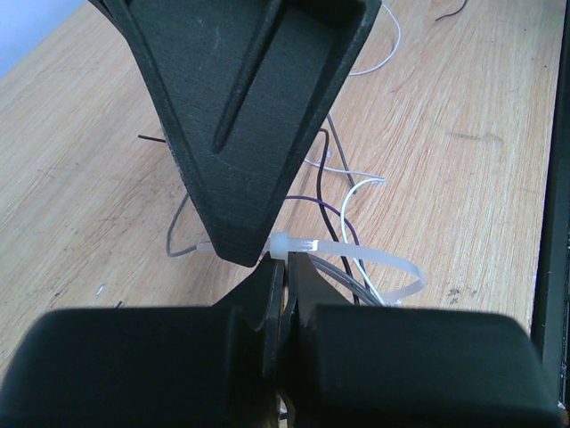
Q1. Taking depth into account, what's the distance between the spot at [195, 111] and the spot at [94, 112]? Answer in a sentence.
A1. From the spot at [195, 111] to the spot at [94, 112] it is 40.0 cm.

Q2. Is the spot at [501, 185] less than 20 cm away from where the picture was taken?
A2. no

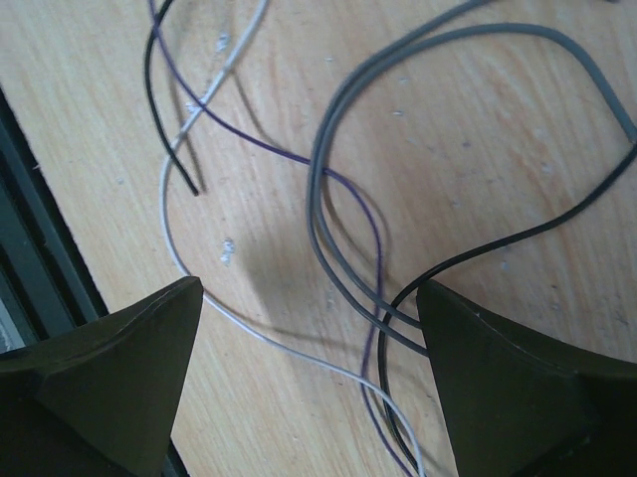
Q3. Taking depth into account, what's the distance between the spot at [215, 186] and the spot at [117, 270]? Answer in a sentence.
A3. From the spot at [215, 186] to the spot at [117, 270] it is 7.1 cm.

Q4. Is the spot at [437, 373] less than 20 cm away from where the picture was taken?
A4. yes

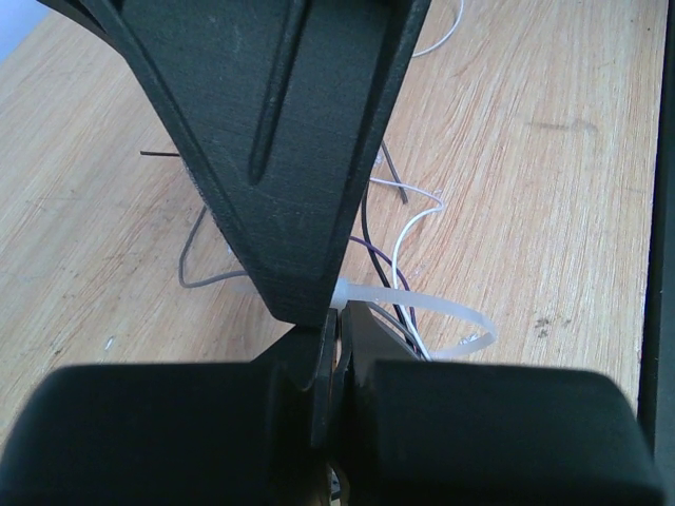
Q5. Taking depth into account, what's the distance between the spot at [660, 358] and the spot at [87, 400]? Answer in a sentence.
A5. From the spot at [660, 358] to the spot at [87, 400] it is 24.0 cm.

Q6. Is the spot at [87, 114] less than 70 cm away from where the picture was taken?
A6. yes

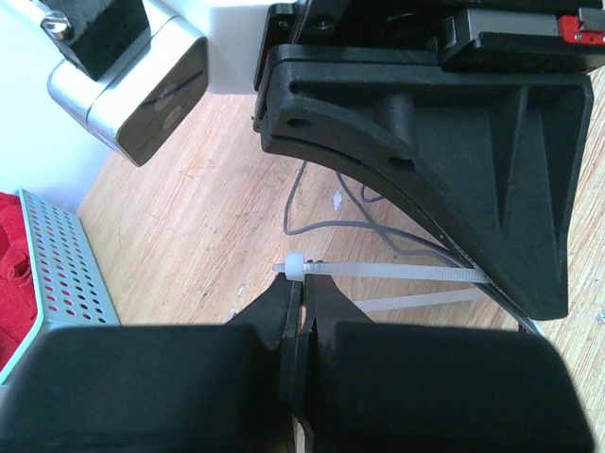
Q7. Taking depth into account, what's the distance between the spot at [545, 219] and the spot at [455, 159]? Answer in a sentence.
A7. From the spot at [545, 219] to the spot at [455, 159] it is 4.0 cm.

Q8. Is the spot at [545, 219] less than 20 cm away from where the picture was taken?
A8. yes

